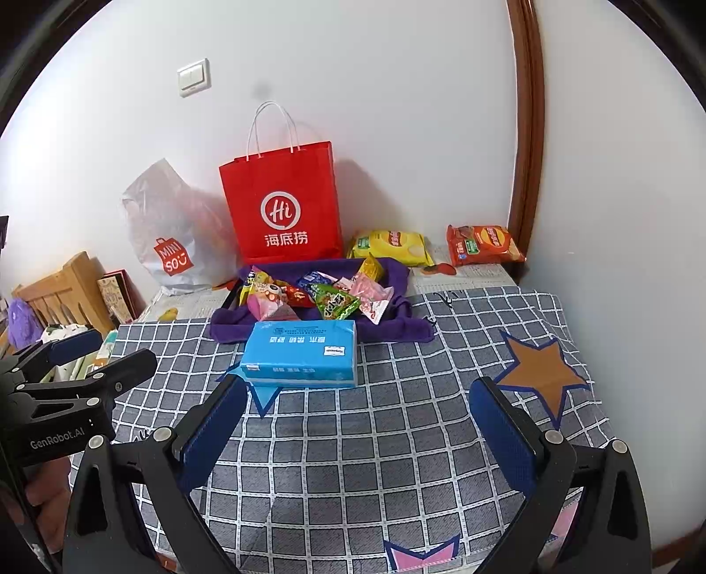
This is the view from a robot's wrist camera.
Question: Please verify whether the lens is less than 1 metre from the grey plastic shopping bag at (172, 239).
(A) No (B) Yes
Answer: B

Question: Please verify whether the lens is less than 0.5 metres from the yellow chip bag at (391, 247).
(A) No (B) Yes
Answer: A

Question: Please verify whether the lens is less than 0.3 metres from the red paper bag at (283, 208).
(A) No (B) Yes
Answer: A

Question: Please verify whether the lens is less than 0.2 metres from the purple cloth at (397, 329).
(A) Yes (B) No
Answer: B

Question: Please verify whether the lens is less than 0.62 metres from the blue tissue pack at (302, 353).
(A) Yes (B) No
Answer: A

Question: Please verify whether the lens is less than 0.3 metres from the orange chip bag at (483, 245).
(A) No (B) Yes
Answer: A

